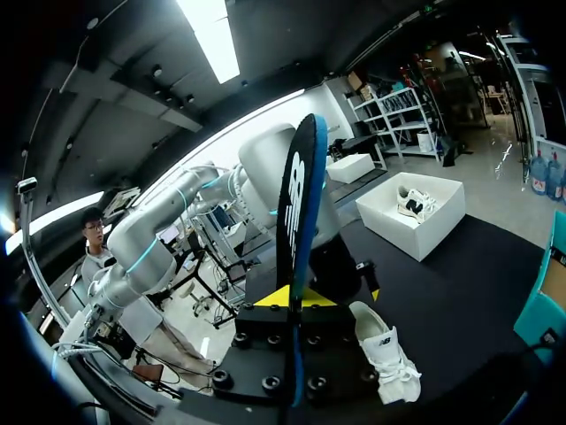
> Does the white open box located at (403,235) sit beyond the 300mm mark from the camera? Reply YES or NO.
YES
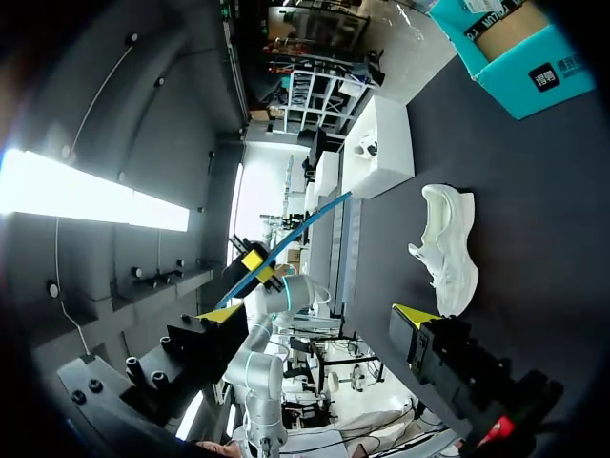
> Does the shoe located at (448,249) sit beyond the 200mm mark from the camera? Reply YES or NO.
YES
